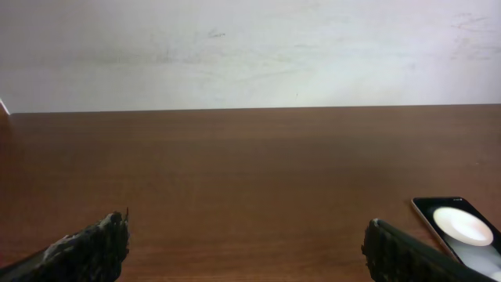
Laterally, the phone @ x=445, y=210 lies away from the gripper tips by ten inches right.
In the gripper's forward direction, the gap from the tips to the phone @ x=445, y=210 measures seven inches.
